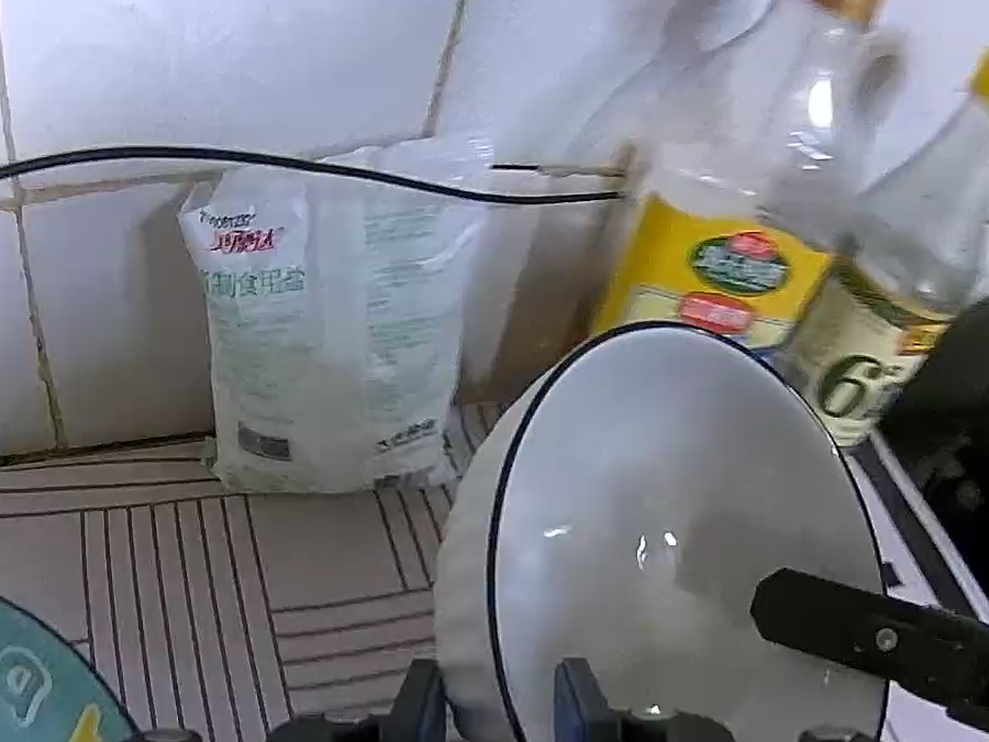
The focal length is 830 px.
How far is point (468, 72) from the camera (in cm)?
24.9
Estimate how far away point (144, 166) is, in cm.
23.7
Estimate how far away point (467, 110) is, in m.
0.260
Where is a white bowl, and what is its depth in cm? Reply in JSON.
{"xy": [628, 505], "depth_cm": 17.6}
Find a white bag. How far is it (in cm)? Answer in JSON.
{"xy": [334, 286], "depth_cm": 25.6}
